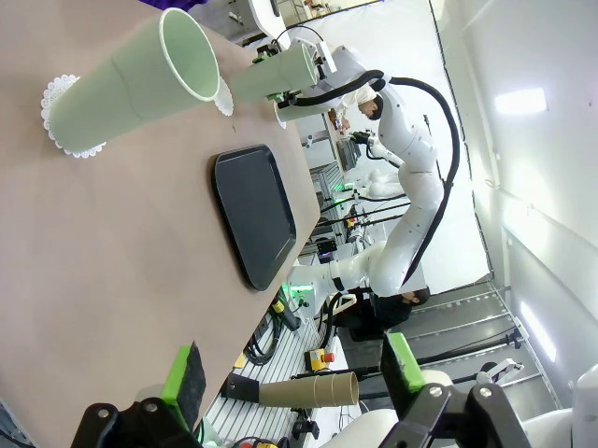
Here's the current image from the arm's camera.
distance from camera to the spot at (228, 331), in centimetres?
Roughly 49.5 cm
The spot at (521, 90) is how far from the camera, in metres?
Roughly 2.696 m
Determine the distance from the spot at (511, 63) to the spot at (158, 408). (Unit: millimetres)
Roughly 3878 mm
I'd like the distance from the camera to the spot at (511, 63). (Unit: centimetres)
Roughly 270.9 cm
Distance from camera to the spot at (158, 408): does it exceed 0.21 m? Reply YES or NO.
NO
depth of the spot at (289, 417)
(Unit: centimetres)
Roughly 91.4 cm
